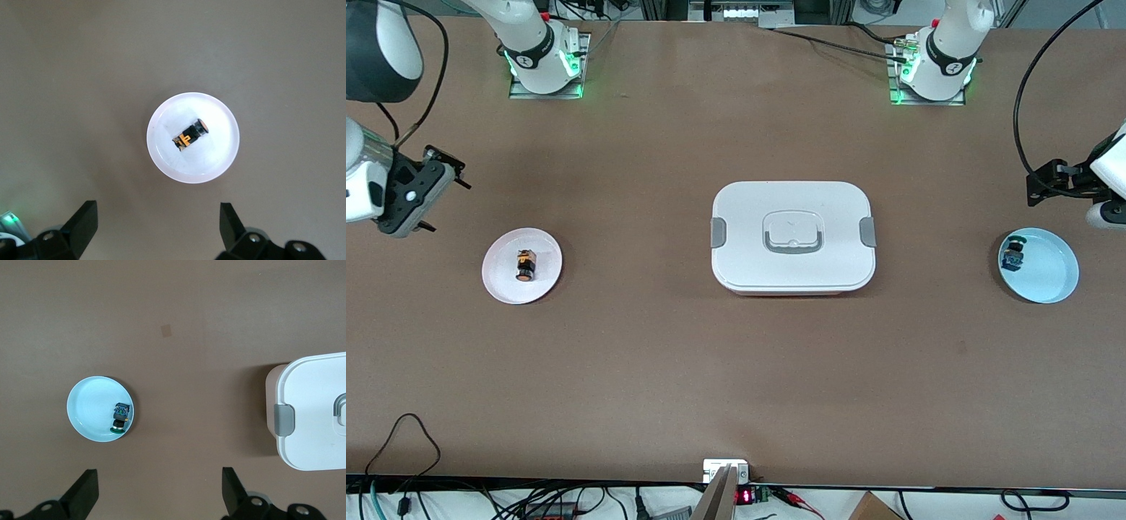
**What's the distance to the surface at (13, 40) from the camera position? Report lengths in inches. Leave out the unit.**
17.8

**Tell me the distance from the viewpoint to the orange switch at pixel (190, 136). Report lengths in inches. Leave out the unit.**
15.7

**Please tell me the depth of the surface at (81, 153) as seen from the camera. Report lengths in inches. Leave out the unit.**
18.5

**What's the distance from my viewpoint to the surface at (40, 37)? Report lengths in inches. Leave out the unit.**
17.5

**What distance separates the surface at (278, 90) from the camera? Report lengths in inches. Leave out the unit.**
16.1

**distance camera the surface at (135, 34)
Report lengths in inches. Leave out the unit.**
16.7

